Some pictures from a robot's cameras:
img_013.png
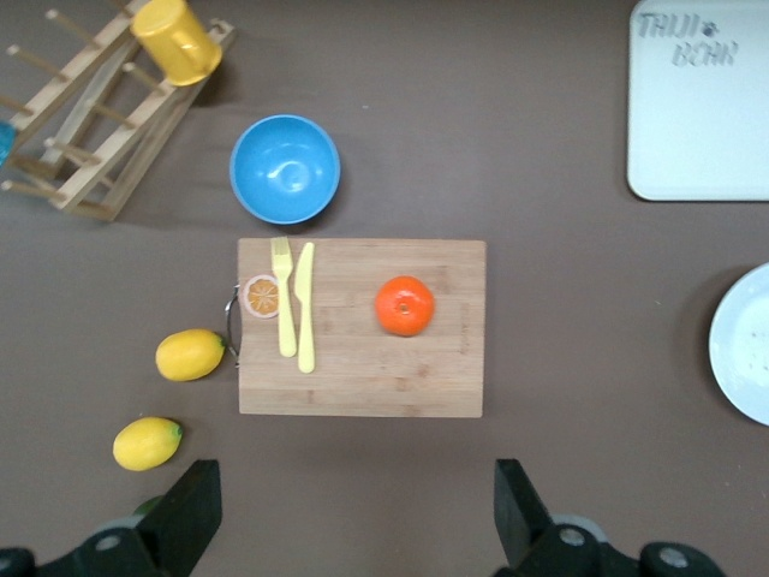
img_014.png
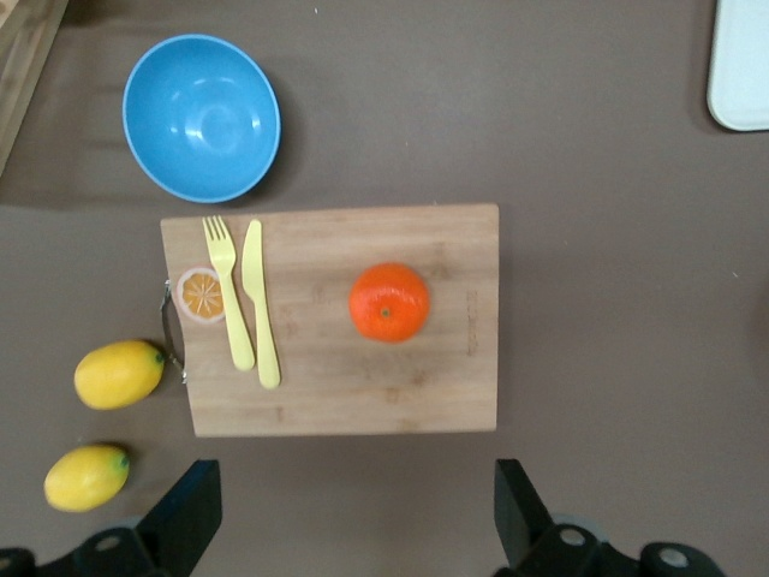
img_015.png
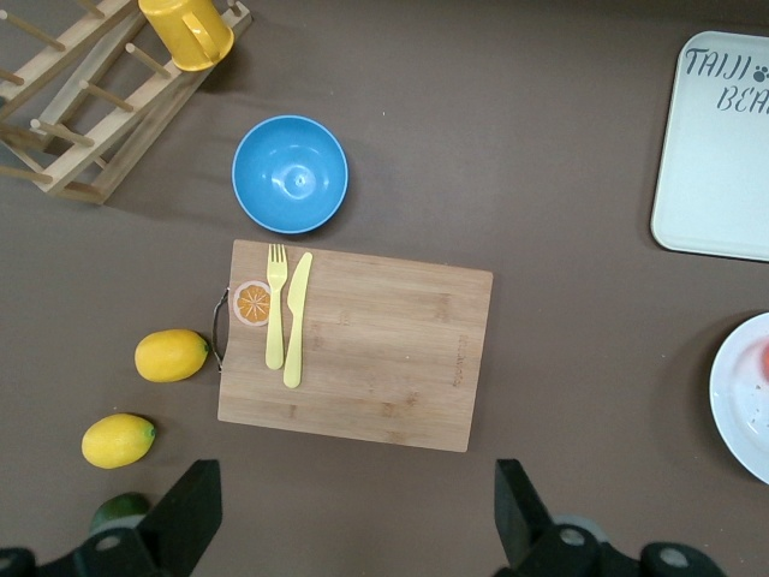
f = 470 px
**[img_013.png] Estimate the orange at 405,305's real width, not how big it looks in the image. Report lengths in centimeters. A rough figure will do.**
7

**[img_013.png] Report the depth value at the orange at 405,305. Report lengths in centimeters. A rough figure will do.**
57

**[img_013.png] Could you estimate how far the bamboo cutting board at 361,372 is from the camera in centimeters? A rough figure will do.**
62

